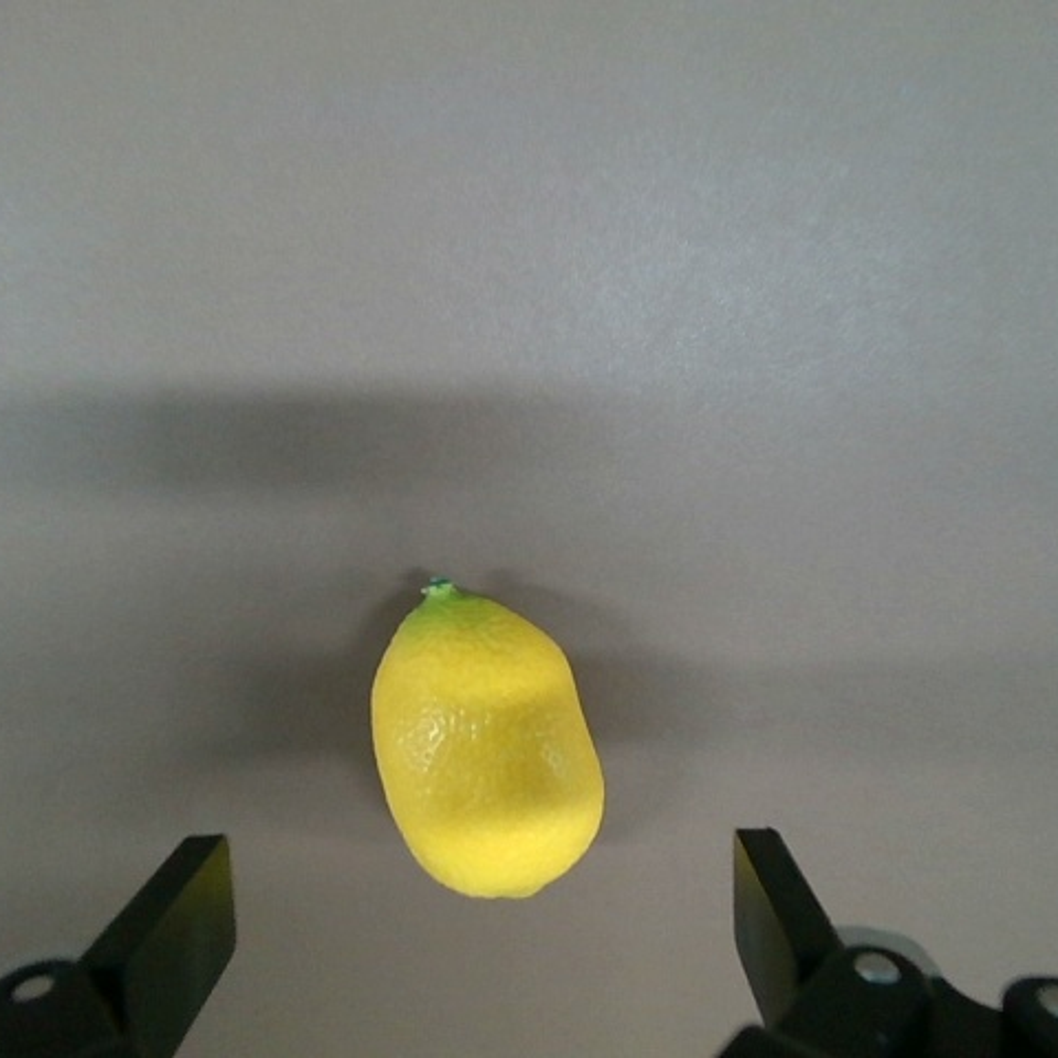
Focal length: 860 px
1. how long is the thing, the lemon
Maybe 3.7 in.
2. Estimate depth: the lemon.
The lemon sits about 8.7 in away.
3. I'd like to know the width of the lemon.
Around 2.3 in, I'd say.
